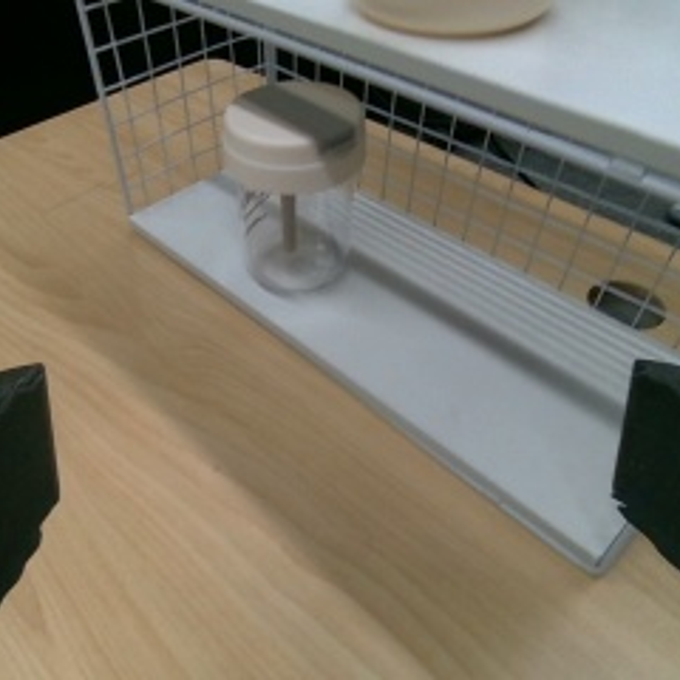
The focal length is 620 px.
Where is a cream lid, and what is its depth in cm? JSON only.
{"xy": [290, 120], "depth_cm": 33.5}
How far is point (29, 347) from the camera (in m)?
0.407
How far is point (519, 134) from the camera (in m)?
0.208
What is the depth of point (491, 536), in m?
0.304
